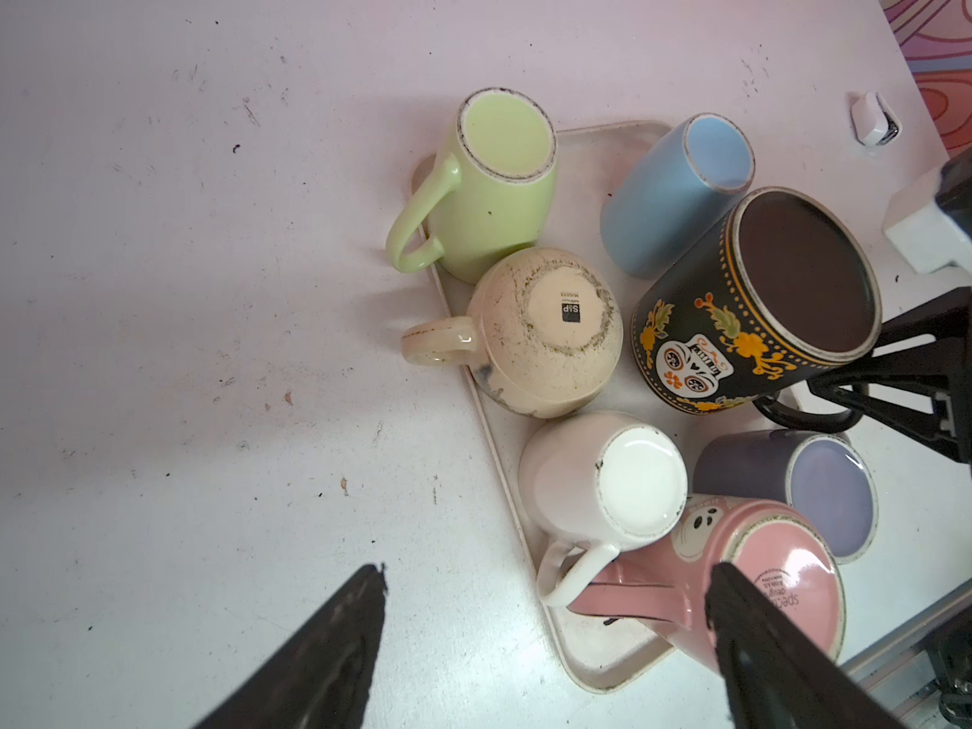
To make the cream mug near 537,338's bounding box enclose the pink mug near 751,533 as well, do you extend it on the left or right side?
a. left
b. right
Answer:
b
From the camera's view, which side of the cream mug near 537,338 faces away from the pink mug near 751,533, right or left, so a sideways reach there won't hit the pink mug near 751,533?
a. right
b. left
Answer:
b
